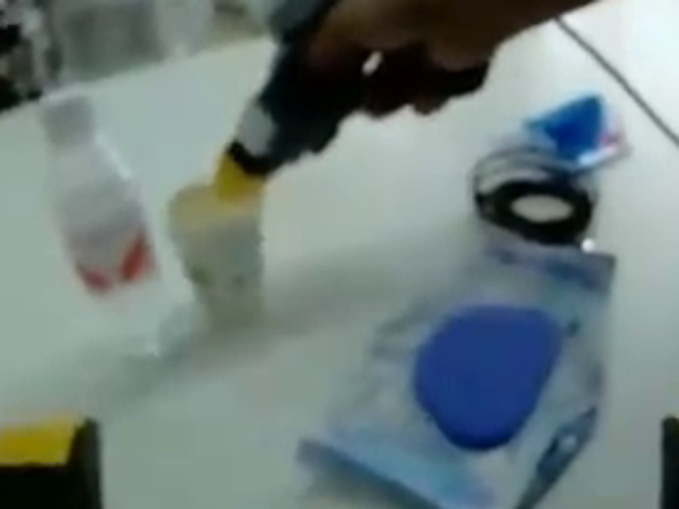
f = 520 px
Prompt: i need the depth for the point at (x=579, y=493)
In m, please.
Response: 0.219 m

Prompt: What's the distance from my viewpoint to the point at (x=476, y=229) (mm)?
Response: 418 mm

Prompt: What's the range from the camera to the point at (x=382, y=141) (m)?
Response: 0.583 m

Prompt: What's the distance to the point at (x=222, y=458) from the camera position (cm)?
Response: 26.3 cm

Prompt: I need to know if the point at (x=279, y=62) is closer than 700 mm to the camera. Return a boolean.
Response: True

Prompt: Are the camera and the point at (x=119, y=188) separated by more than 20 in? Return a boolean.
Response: False

